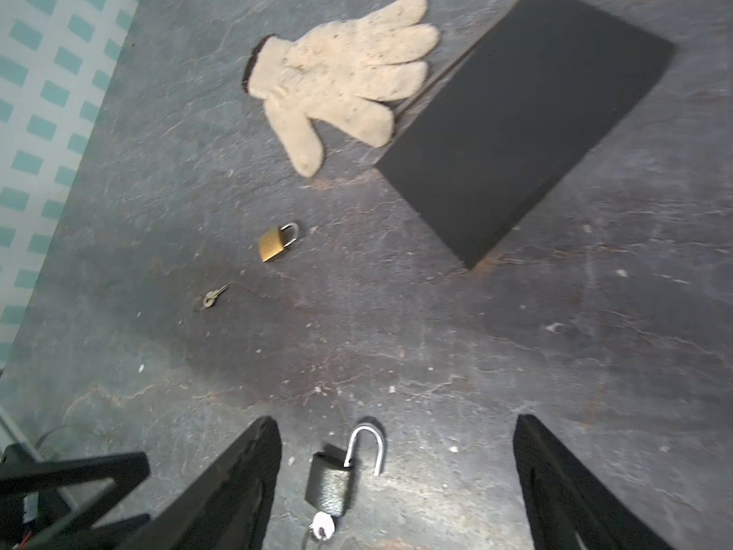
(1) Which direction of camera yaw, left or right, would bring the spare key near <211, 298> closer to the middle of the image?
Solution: Left
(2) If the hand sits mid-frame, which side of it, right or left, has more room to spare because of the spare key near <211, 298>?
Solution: Right
